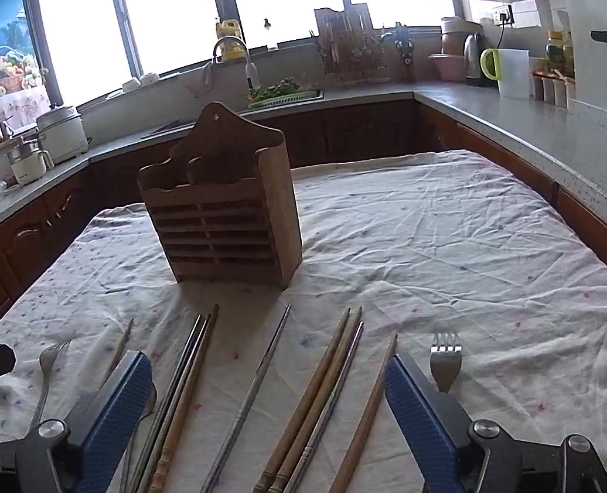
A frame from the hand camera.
[INFO] true distance the wooden utensil holder located at [223, 214] to the point at [333, 323]: 14.5 centimetres
[INFO] straight-line distance the point at [430, 181] to the point at [332, 24]: 129.4 centimetres
[INFO] the point at [333, 323] camera distance: 30.5 centimetres
[INFO] the point at [383, 426] camera range: 20.7 centimetres
[INFO] estimated depth of the point at [430, 181]: 54.6 centimetres
[INFO] camera depth of the wooden utensil holder located at [223, 214]: 33.9 centimetres
[INFO] the point at [449, 217] camera depth: 43.4 centimetres
[INFO] 3D dist the point at [11, 88] to the point at [449, 217]: 242.1 centimetres
